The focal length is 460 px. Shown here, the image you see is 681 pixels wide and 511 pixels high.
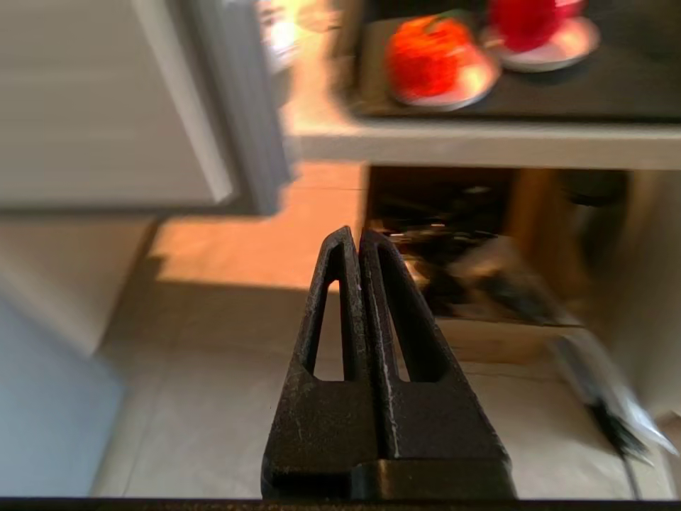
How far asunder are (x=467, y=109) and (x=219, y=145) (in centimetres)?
24.2

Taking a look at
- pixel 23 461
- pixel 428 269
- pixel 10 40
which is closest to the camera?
pixel 10 40

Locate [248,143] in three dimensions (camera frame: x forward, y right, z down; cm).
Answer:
(37.4, -7.7, -9.3)

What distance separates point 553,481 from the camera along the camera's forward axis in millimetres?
1025

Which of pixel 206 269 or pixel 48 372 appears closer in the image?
pixel 48 372

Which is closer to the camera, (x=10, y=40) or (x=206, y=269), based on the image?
(x=10, y=40)

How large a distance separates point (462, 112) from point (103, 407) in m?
0.99

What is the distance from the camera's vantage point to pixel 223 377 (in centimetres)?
116.6

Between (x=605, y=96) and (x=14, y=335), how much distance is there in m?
0.93

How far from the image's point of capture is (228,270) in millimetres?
1341

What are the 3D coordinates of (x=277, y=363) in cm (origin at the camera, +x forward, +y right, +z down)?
(116.4, -16.6, 27.4)

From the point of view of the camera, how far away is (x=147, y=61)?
30.5cm

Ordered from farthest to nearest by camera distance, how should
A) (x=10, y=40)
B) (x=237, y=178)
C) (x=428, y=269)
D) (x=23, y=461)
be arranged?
1. (x=428, y=269)
2. (x=23, y=461)
3. (x=237, y=178)
4. (x=10, y=40)

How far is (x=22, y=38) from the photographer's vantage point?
0.29m

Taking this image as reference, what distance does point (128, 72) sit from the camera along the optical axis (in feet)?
1.02

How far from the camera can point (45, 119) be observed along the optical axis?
35.1 cm

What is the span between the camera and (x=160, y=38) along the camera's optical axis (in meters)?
0.29

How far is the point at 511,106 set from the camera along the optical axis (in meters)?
0.45

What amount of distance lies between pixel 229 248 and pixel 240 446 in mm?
581

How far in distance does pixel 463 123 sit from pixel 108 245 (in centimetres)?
96.6

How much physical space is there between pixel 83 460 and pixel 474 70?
1.06 metres

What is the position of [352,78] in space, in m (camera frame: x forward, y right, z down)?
(0.505, 0.012, -0.197)
